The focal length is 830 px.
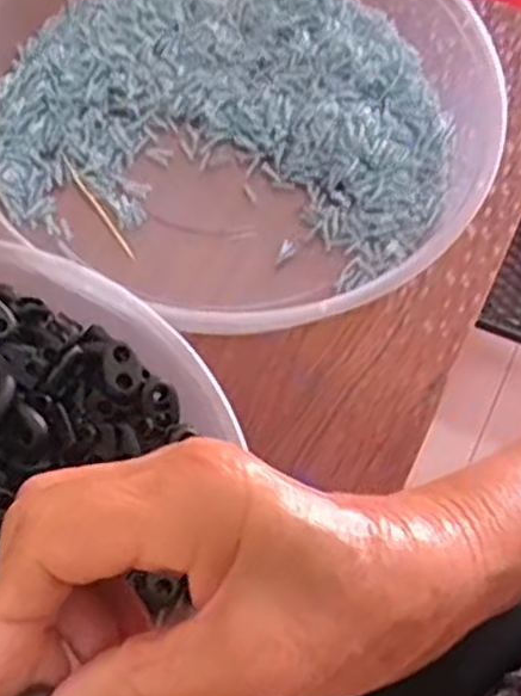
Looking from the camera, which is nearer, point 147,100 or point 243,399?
point 243,399

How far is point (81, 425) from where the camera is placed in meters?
0.291

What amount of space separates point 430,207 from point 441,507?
0.189 metres

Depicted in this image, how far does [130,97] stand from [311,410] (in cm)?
17.2

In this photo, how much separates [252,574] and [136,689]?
39 millimetres

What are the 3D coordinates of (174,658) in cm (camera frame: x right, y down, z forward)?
(-2.0, 7.2, 18.7)

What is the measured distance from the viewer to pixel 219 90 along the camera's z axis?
40.2 cm

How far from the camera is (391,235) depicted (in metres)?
0.375

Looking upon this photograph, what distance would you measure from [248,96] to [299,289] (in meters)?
0.100

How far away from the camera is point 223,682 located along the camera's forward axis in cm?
18.5

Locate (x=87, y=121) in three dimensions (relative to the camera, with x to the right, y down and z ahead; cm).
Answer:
(-8.0, -10.3, 38.8)

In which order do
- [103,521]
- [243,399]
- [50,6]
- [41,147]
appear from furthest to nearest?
1. [50,6]
2. [41,147]
3. [243,399]
4. [103,521]

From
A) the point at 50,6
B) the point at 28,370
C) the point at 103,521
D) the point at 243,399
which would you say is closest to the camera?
the point at 103,521

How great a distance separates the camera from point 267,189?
387mm

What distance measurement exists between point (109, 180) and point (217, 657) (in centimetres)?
24.9

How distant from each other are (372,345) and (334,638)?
186 mm

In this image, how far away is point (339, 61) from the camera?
41.2 cm

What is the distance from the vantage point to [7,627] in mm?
185

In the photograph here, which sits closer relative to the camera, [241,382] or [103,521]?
[103,521]

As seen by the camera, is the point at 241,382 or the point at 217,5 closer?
the point at 241,382

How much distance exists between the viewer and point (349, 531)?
19.8cm

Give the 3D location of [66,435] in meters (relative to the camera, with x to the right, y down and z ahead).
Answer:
(-0.069, 0.031, 0.289)

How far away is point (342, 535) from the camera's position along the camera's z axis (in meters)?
0.195
